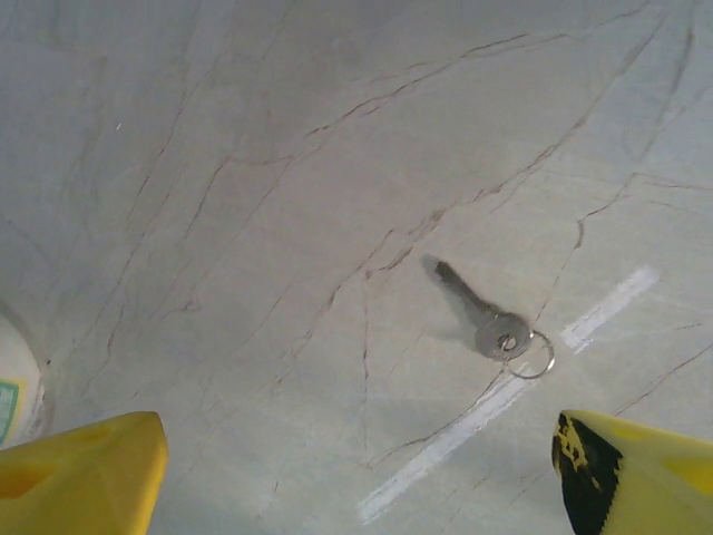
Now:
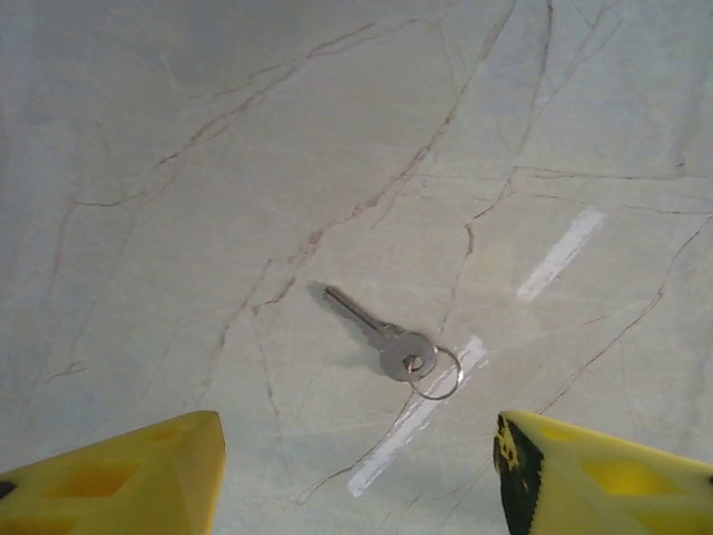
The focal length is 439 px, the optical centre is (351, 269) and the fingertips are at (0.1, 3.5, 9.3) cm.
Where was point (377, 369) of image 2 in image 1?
[471, 345]
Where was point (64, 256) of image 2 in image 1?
[206, 205]
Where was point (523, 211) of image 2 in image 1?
[635, 214]
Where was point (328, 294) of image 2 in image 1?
[438, 269]
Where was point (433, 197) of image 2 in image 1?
[553, 192]
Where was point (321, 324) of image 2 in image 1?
[426, 296]
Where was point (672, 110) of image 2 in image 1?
out of view
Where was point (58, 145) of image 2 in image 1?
[226, 107]
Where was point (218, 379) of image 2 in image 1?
[320, 335]
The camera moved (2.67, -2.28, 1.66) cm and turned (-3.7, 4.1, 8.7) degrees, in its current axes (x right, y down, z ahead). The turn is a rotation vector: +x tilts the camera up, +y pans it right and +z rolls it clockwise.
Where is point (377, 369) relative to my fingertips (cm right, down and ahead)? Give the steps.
Match in image 1: (471, 345)
Lens distortion: small
Without the rotation = (471, 345) rotated by (3.7, -4.1, -8.7) degrees = (445, 299)
Disparity in y = 299 - 369 = -70 px
Pixels from centre = 299 - 269 = 30 px
Depth = (focal length * move down - pixels from centre * move ahead) / disparity = (439 * (-2.28) - 30 * 1.66) / (-70) = (-1000.92 - 49.8) / (-70) = -1050.72 / (-70) = 15.0 cm
Right of the camera = (x - centre x) * depth / focal length = (377 - 351) * 15.0 / 439 = 0.9 cm
Down from the camera = (y - centre y) * depth / focal length = (369 - 269) * 15.0 / 439 = 3.4 cm
From the fingertips = (right, down, depth) - fingertips = (0.9, 3.4, 15.0) - (0.1, 3.5, 9.3) = (0.8, -0.1, 5.7) cm
Would the fingertips close on that exact spot? no
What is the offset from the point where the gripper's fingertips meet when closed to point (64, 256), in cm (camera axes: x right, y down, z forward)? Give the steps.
Match in image 1: (206, 205)
Lens distortion: small
Without the rotation = (206, 205) rotated by (3.7, -4.1, -8.7) degrees = (158, 200)
Disparity in x = 158 - 64 = 94 px
Pixels from centre = 158 - 351 = -193 px
Depth = (focal length * move right - pixels from centre * move ahead) / disparity = (439 * 2.67 - (-193) * 1.66) / 94 = (1172.13 - (-320.38)) / 94 = 1492.51 / 94 = 15.9 cm
Right of the camera = (x - centre x) * depth / focal length = (64 - 351) * 15.9 / 439 = -10.4 cm
Down from the camera = (y - centre y) * depth / focal length = (256 - 269) * 15.9 / 439 = -0.5 cm
From the fingertips = (right, down, depth) - fingertips = (-10.4, -0.5, 15.9) - (0.1, 3.5, 9.3) = (-10.5, -4.0, 6.6) cm
Would the fingertips close on that exact spot? no
